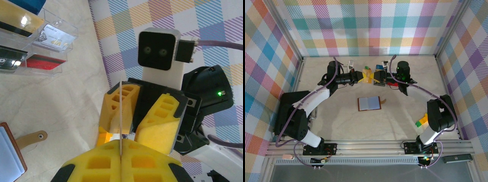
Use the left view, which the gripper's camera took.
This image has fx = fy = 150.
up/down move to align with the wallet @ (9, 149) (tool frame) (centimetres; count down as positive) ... 12.9
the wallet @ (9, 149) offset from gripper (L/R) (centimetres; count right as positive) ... -18.9
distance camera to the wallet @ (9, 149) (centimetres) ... 25.4
